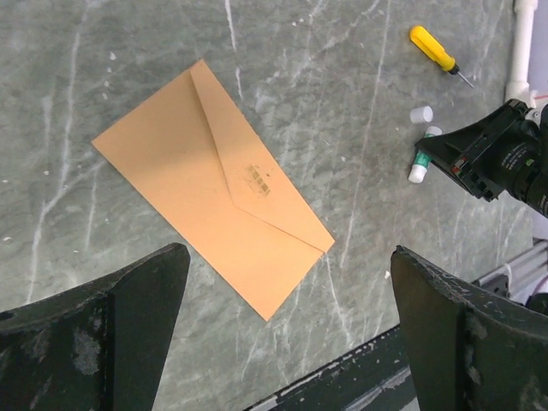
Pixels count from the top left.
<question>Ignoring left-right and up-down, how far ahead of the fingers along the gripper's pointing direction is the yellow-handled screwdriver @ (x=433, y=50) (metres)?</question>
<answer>0.38 m</answer>
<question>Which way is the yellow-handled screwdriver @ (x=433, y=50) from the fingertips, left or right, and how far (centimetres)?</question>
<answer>right 17 cm</answer>
